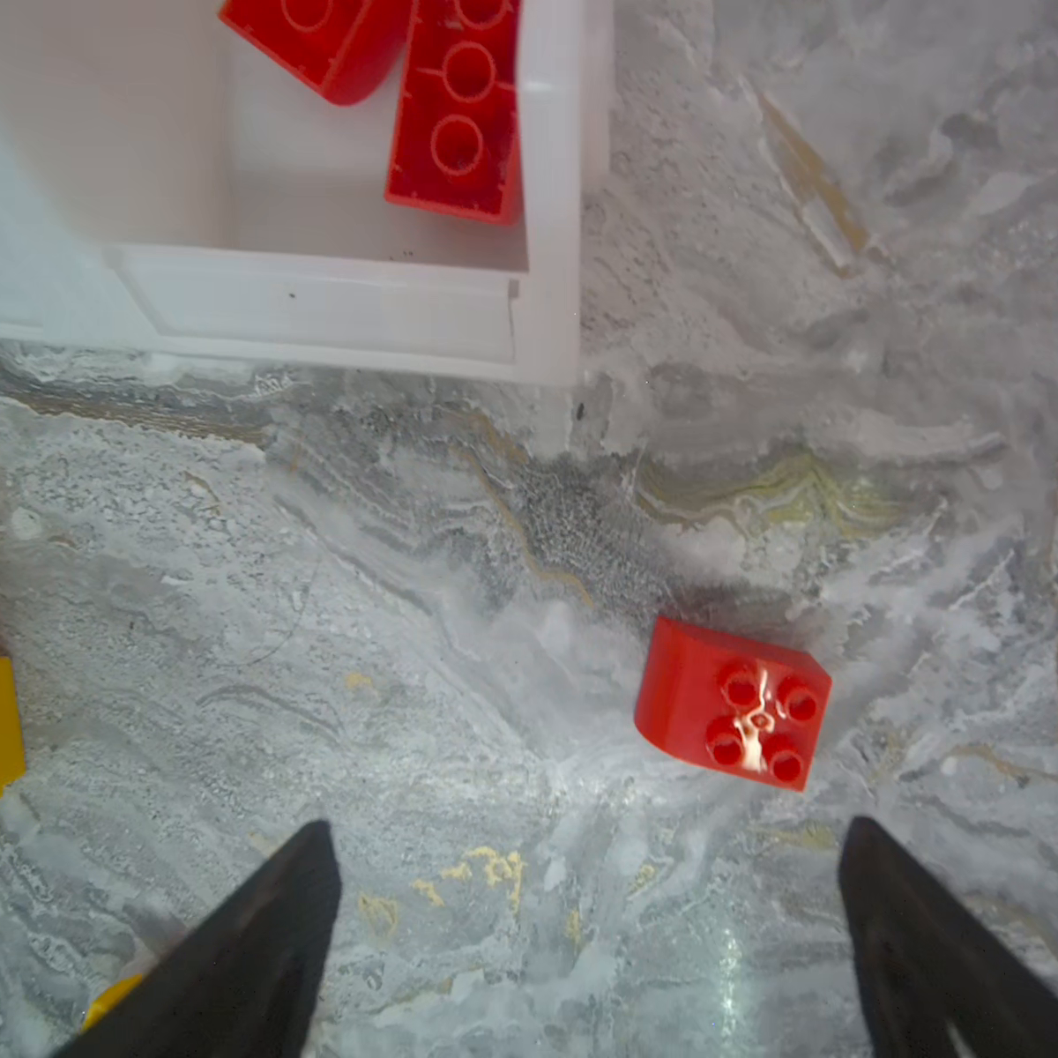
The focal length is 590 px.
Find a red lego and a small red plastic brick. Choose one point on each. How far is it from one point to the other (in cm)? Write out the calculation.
Red lego: pixel (452, 174), depth: about 14.7 cm
Small red plastic brick: pixel (734, 696), depth: about 16.0 cm
Difference in the image plane: about 14.4 cm
Depth difference = 16.0 - 14.7 = 1.3 cm
Total distance = sqrt(difference in the image plane^2 + depth difference^2) = sqrt(14.4^2 + 1.3^2) = 14.5 cm
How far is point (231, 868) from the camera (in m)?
0.201
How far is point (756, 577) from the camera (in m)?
0.178
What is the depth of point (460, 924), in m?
0.196
